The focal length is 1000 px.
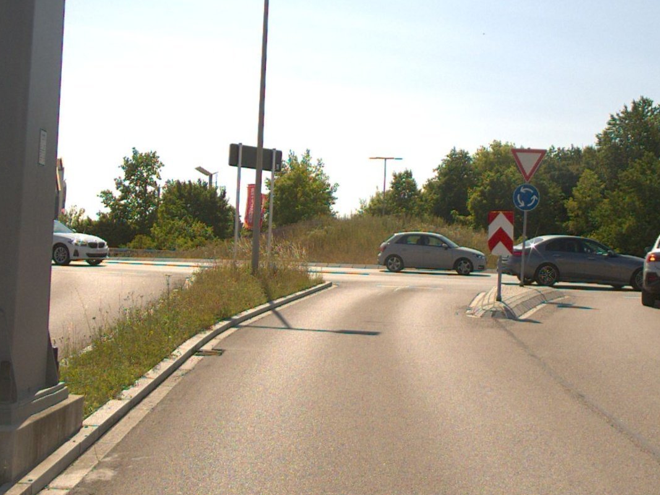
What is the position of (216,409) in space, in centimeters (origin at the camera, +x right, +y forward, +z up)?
(-91, 798, -123)

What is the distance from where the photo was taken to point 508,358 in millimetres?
11467

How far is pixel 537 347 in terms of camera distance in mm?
12587

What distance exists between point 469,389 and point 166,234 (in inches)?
2699

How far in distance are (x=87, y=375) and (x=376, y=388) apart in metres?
2.60

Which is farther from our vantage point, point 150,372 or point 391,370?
point 391,370

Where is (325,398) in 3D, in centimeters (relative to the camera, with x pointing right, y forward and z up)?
(-4, 853, -122)

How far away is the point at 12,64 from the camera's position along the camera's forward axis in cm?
584

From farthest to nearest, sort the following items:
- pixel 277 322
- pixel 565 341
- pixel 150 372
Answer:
pixel 277 322
pixel 565 341
pixel 150 372

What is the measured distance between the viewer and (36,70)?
601 centimetres

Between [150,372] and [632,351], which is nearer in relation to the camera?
[150,372]

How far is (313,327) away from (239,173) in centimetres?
941

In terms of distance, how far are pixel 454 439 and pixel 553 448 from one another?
67 centimetres

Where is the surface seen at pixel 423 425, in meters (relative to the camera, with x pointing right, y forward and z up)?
(0.70, 7.54, -1.27)

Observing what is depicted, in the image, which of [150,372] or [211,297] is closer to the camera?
[150,372]

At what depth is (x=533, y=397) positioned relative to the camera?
29.0 ft

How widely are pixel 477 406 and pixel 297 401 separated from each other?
150 cm

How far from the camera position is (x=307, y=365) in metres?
10.5

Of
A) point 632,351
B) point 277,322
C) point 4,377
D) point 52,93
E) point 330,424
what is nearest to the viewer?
point 4,377

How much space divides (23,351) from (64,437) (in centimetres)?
70

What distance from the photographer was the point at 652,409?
845cm

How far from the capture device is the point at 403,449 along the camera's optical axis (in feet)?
22.2

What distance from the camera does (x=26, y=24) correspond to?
19.3ft
